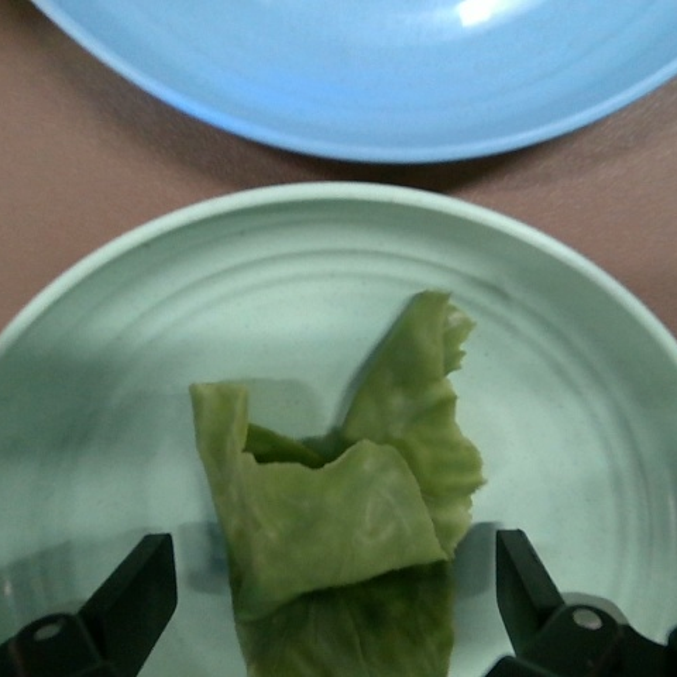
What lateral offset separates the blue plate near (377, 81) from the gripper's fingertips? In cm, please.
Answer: right by 1.2 centimetres
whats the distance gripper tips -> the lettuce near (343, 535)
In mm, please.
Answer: 43 millimetres
